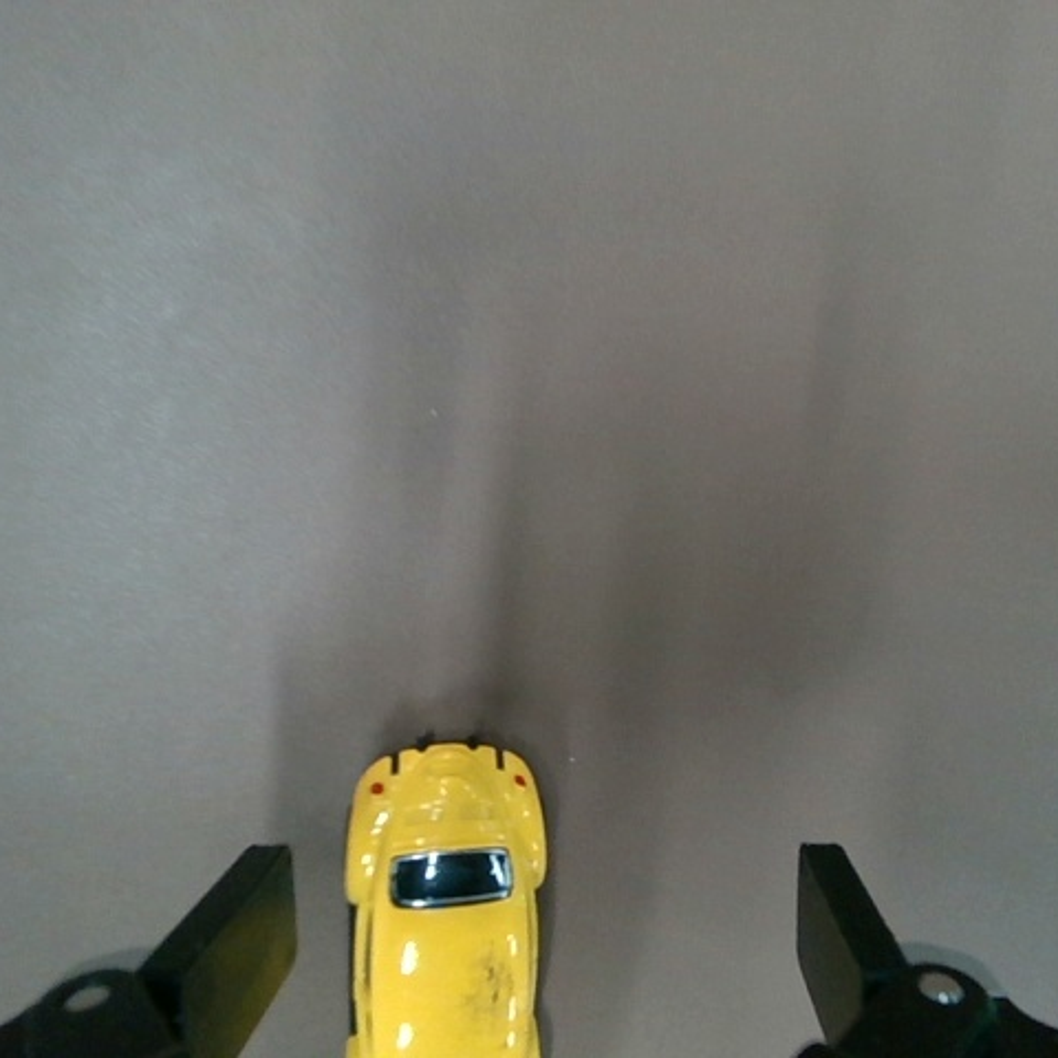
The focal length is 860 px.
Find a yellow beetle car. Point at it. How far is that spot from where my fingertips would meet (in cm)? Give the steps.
Where the fingertips would meet: pixel (548, 861), depth ≈ 16.4 cm
Yellow beetle car: pixel (446, 843), depth ≈ 18.6 cm
Ahead = object depth - fingertip depth = 18.6 - 16.4 = 2.2 cm
Right of the fingertips ≈ -2.4 cm
Down from the fingertips ≈ 0.4 cm
Total distance = √(ahead² + right² + down²) = √(2.2² + (-2.4)² + 0.4²) = 3.3 cm
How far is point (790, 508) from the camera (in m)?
0.222
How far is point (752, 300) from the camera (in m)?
0.212
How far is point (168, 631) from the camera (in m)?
0.194
